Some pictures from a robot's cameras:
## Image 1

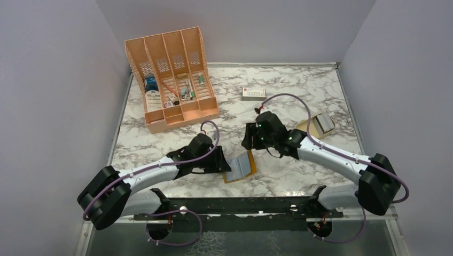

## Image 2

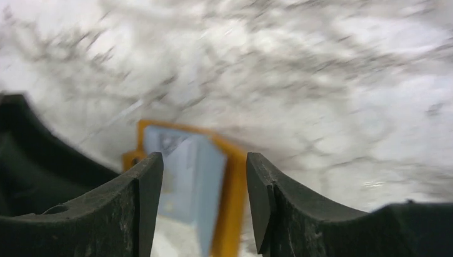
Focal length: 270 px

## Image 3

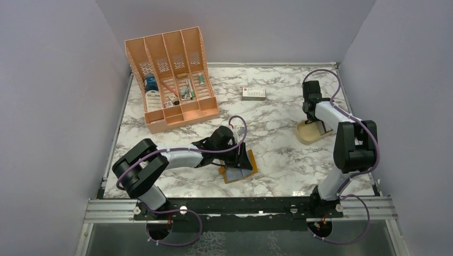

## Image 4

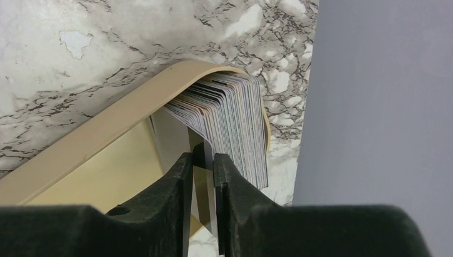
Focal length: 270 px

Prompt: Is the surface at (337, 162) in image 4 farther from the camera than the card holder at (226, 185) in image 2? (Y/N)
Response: Y

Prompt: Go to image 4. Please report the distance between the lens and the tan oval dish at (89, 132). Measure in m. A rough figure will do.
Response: 0.14

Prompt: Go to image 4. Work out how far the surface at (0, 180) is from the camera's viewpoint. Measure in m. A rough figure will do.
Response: 0.14

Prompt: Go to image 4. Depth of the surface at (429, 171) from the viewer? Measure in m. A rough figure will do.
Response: 0.26

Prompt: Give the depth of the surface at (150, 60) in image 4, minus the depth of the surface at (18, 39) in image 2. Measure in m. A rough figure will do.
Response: -0.15

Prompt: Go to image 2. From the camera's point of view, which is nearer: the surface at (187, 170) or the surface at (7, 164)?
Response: surface at (7, 164)

